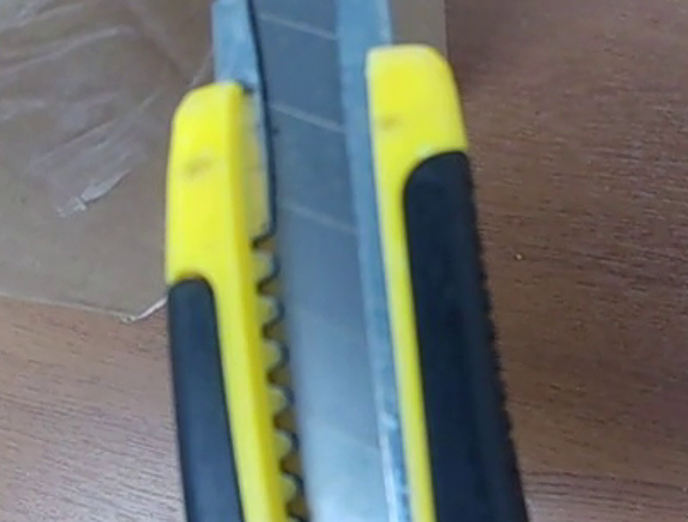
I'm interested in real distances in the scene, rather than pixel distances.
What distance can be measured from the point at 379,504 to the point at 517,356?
6.53 inches

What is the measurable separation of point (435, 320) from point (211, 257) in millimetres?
21

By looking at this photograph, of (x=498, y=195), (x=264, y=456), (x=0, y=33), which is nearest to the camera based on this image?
(x=264, y=456)

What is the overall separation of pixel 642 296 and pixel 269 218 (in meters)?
0.18

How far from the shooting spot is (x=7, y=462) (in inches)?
9.52

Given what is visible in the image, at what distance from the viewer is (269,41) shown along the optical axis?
7.2cm

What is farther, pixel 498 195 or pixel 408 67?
pixel 498 195

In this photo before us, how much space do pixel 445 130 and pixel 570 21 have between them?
196mm

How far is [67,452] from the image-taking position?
238mm

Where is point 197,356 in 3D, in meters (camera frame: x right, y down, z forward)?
(-0.013, 0.008, 0.063)

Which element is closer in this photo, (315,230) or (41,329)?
(315,230)

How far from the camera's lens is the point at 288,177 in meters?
0.07

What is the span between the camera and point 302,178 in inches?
2.69

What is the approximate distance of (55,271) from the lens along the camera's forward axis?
0.18 m

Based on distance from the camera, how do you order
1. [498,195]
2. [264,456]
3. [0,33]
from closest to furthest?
[264,456]
[0,33]
[498,195]

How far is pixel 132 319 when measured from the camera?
238mm

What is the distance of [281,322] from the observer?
0.07 m

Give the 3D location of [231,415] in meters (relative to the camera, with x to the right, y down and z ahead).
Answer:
(-0.010, 0.013, 0.061)

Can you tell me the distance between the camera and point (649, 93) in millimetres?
225

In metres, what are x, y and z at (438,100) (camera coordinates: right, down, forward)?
(0.009, -0.015, 0.065)

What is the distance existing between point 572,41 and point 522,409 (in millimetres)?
125

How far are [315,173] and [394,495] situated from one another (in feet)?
0.10

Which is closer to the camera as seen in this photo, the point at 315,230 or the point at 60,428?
the point at 315,230
